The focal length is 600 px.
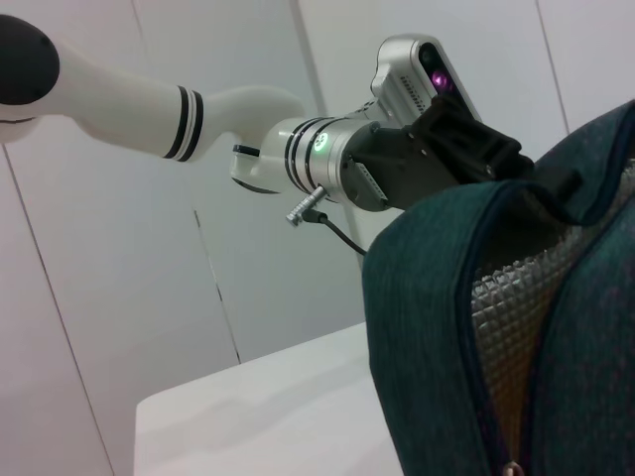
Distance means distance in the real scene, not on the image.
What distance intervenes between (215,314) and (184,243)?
0.189 metres

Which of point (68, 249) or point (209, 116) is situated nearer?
point (209, 116)

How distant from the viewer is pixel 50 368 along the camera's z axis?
1422 millimetres

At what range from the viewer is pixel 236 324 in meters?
1.465

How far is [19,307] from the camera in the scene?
1.399 metres

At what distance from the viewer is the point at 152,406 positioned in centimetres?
67.8

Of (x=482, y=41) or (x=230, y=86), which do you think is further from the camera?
(x=230, y=86)

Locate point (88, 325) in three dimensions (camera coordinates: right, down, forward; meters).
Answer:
(-0.553, 0.203, 1.422)

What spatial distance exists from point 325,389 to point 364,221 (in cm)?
81.4

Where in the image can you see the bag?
[437, 298]

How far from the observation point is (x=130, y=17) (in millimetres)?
1333

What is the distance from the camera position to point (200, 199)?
1411 mm

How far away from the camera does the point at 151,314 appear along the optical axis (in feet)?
4.712

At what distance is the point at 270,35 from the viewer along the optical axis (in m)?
1.361

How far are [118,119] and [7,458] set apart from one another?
129.0 centimetres

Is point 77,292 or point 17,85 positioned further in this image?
point 77,292

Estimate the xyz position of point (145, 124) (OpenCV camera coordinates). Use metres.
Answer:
(-0.141, -0.091, 0.478)

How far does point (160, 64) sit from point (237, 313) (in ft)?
1.976
